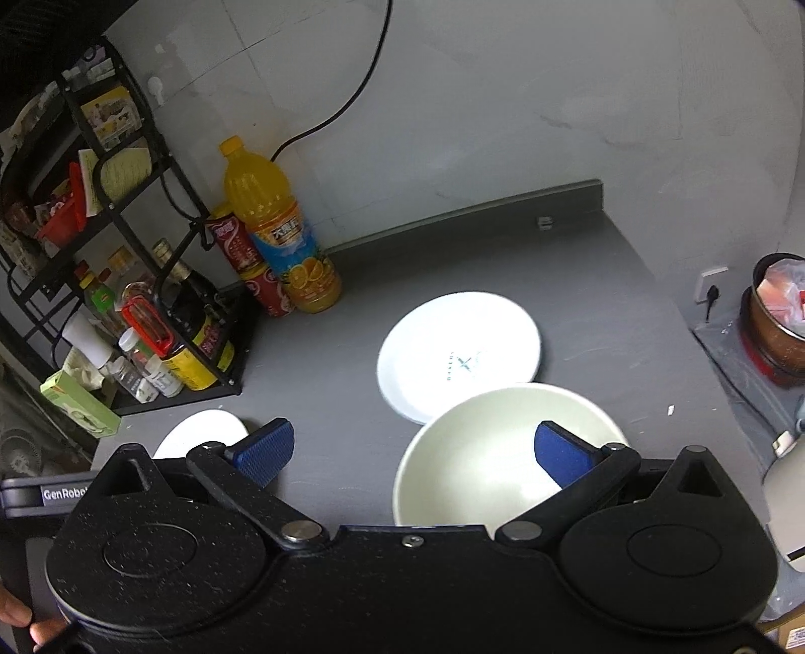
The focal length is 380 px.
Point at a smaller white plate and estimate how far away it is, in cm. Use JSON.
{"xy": [461, 352], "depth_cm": 39.7}
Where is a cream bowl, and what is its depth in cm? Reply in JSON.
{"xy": [483, 463], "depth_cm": 26.2}
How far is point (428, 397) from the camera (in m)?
0.370
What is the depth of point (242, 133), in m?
0.411
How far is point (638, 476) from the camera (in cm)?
7.6
